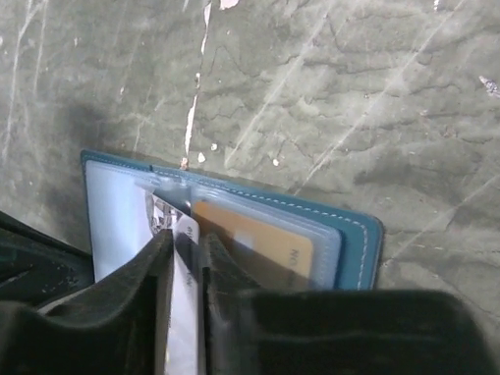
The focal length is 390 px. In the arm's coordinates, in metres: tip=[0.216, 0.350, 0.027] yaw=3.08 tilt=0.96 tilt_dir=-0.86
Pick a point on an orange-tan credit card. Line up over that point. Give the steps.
Orange-tan credit card: pixel (276, 255)
Spot straight below the gripper: (211, 228)
Error right in the image ≈ 0.030 m
Error up in the image ≈ -0.002 m
Image right, in the arm's axes = (cos(yaw), sin(yaw)) = (cos(3.08), sin(3.08)) = (-0.998, 0.062)
Image up, in the arm's axes = (-sin(yaw), cos(yaw)) = (-0.062, -0.998)
Move = error right × image right + error up × image up = 0.030 × (-0.998, 0.062) + (-0.002) × (-0.062, -0.998) = (-0.030, 0.004) m
New position = tip + move = (0.216, 0.350) + (-0.030, 0.004) = (0.186, 0.354) m
Length of the move = √((-0.030)² + 0.004²) = 0.030 m
Lined up before moving (within 0.02 m)? 0.030 ≥ 0.02, so no
